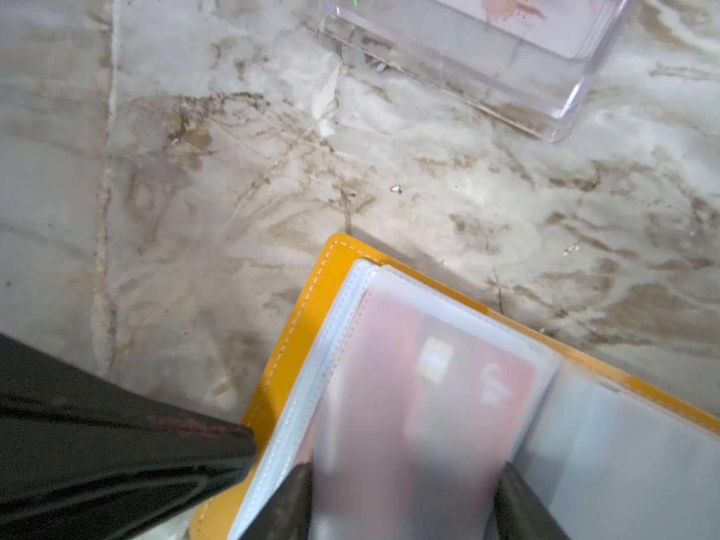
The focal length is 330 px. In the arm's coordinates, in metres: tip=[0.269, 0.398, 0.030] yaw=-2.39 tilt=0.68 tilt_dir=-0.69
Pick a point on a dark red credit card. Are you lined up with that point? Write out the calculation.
Dark red credit card: pixel (449, 389)
Spot straight below the gripper: (400, 481)
Offset right in the picture ≈ 0.015 m
Offset up in the picture ≈ 0.025 m
Picture right, in the arm's axes = (cos(yaw), sin(yaw)) = (cos(-2.39), sin(-2.39)) = (-0.731, -0.683)
Picture up, in the arm's axes = (-sin(yaw), cos(yaw)) = (0.683, -0.731)
Move = offset right × picture right + offset up × picture up = 0.015 × (-0.731, -0.683) + 0.025 × (0.683, -0.731) = (0.006, -0.029) m
Target = tip + move = (0.269, 0.398) + (0.006, -0.029) = (0.275, 0.369) m
Length of the move = √(0.006² + (-0.029)²) = 0.030 m
Lined up (within 0.02 m)? 0.030 ≥ 0.02, so no
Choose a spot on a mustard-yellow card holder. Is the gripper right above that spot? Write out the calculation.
Mustard-yellow card holder: pixel (296, 368)
Spot straight below the gripper: (400, 481)
Offset right in the picture ≈ -0.033 m
Offset up in the picture ≈ 0.029 m
Picture right, in the arm's axes = (cos(yaw), sin(yaw)) = (cos(-2.39), sin(-2.39)) = (-0.731, -0.683)
Picture up, in the arm's axes = (-sin(yaw), cos(yaw)) = (0.683, -0.731)
Move = offset right × picture right + offset up × picture up = -0.033 × (-0.731, -0.683) + 0.029 × (0.683, -0.731) = (0.044, 0.001) m
Target = tip + move = (0.269, 0.398) + (0.044, 0.001) = (0.313, 0.399) m
Length of the move = √(0.044² + 0.001²) = 0.044 m
Lined up (within 0.02 m)? 0.044 ≥ 0.02, so no
